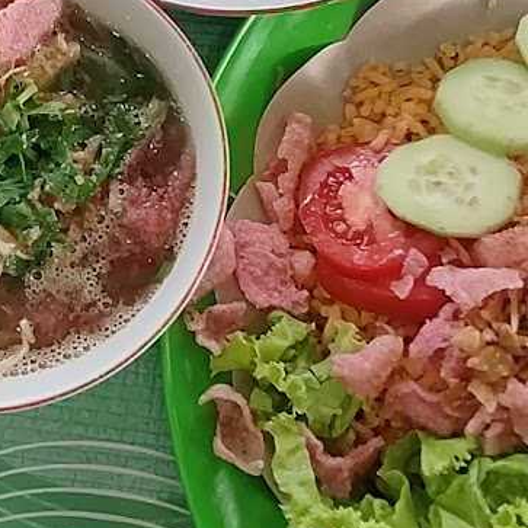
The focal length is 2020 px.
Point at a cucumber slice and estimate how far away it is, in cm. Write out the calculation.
Pixel: (450, 186)
Edges: (377, 175), (518, 198)
Size in the image = √((518 - 377)² + (198 - 175)²) = 143 px
Actual size ≈ 4.7 cm
Distance from the camera = focal length · actual size / size in the image = 2020 · 4.7 / 143 = 66.4 cm
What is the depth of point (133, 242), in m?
0.631
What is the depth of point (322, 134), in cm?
69.8
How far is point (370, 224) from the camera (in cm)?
66.6
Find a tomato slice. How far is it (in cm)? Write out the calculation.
Pixel: (355, 216)
Edges: (313, 160), (400, 272)
Size in the image = √((400 - 313)² + (272 - 160)²) = 142 px
Actual size ≈ 4.7 cm
Distance from the camera = focal length · actual size / size in the image = 2020 · 4.7 / 142 = 66.9 cm
